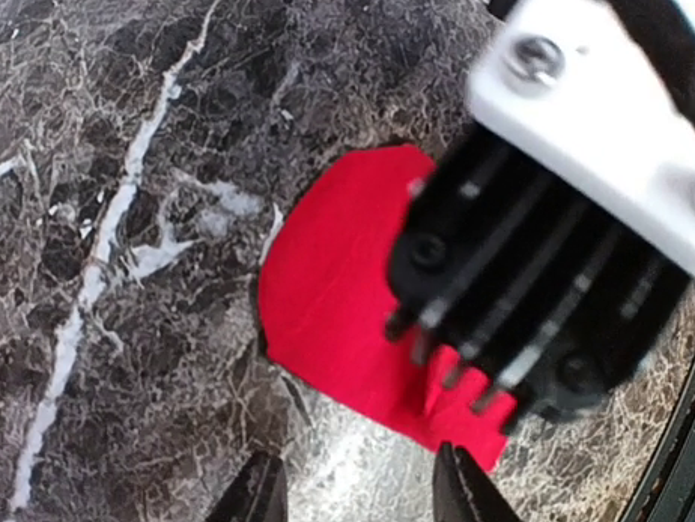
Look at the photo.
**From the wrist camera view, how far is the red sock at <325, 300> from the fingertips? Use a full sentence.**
Distance from the claw tips to the red sock at <325, 300> is estimated at 6 centimetres.

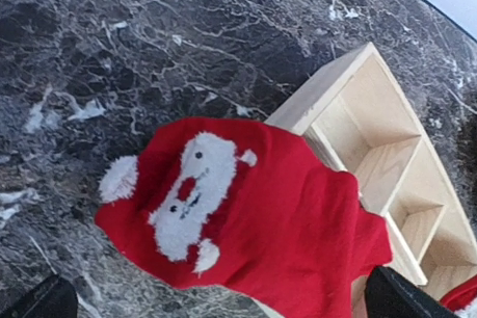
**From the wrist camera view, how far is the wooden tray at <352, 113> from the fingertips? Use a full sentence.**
Distance from the claw tips to the wooden tray at <352, 113> is estimated at 21 centimetres.

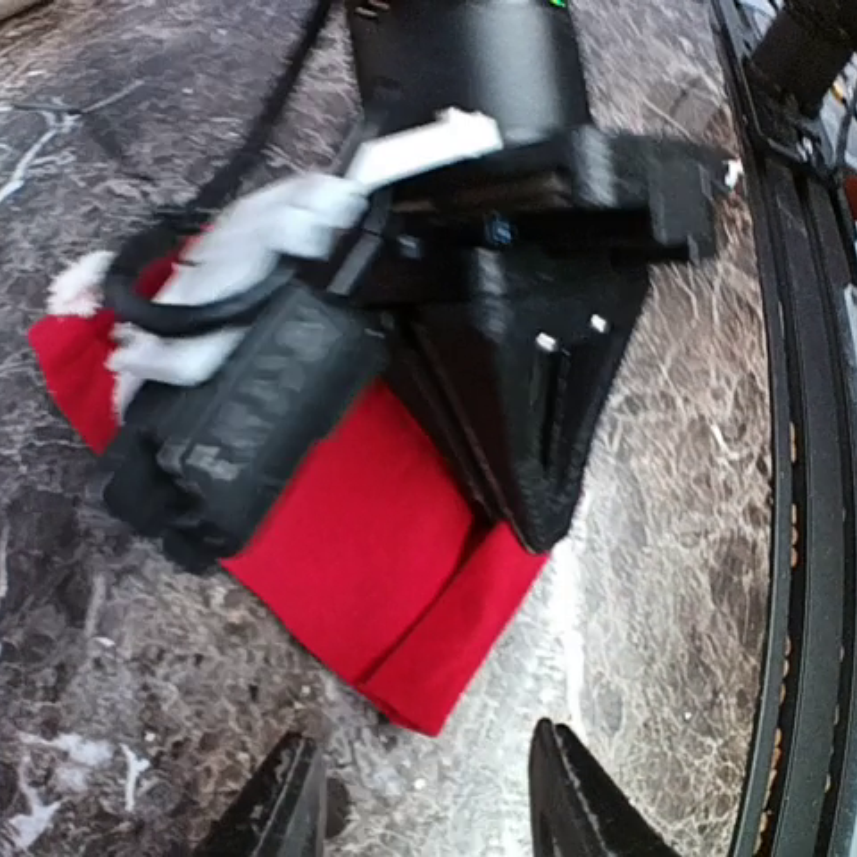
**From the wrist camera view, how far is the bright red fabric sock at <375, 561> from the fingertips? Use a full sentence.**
Distance from the claw tips to the bright red fabric sock at <375, 561> is estimated at 7 centimetres.

